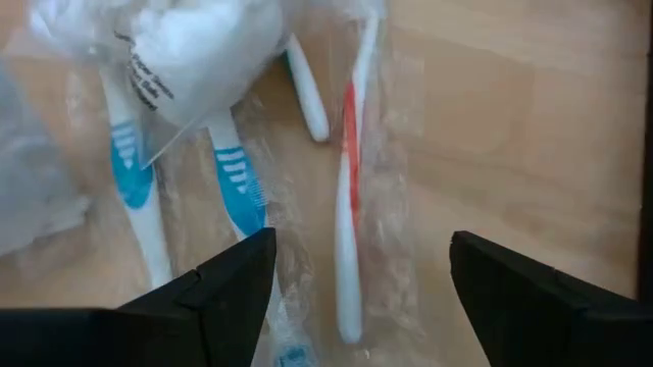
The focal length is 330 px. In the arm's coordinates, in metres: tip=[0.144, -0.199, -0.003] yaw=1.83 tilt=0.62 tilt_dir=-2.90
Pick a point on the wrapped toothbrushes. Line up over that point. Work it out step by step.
Wrapped toothbrushes: at (347, 194)
Spot straight below the gripper: (358, 243)
Offset right in the image ≈ -0.004 m
Offset up in the image ≈ 0.018 m
Image right, in the arm's axes = (cos(yaw), sin(yaw)) = (cos(1.83), sin(1.83)) = (-0.256, 0.967)
Image up, in the arm's axes = (-sin(yaw), cos(yaw)) = (-0.967, -0.256)
Move = offset right * image right + offset up * image up = -0.004 * (-0.256, 0.967) + 0.018 * (-0.967, -0.256) = (-0.016, -0.008) m
New position = tip + move = (0.144, -0.199) + (-0.016, -0.008) = (0.128, -0.207) m
Distance to move = sqrt((-0.016)^2 + (-0.008)^2) = 0.018 m
Lined up before the move (within 0.02 m)? 0.018 < 0.02, so yes
